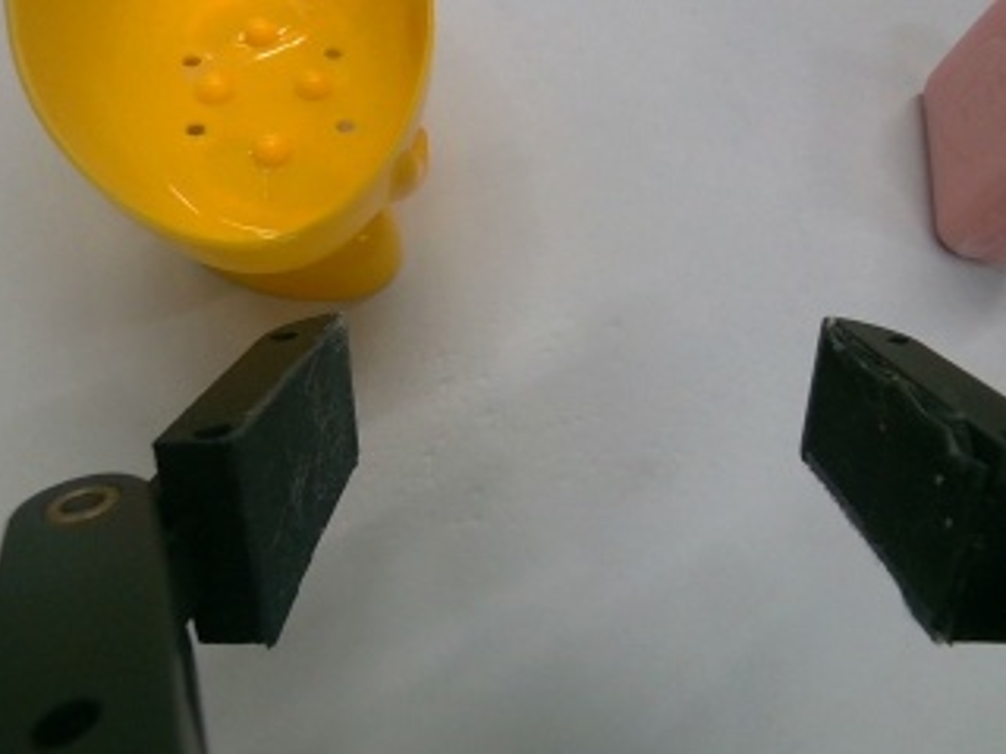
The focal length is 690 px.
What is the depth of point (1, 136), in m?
0.163
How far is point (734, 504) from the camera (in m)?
0.159
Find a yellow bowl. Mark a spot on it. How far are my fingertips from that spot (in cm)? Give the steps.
Where the fingertips would meet: pixel (568, 347), depth: about 10.8 cm
Yellow bowl: pixel (231, 108), depth: about 15.2 cm
Ahead = object depth - fingertip depth = 15.2 - 10.8 = 4.4 cm
Right of the fingertips: about -7.4 cm
Down from the fingertips: about -5.6 cm
Distance = sqrt(ahead^2 + right^2 + down^2) = sqrt(4.4^2 + (-7.4)^2 + (-5.6)^2) = 10.3 cm
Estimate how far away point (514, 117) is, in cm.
19.8
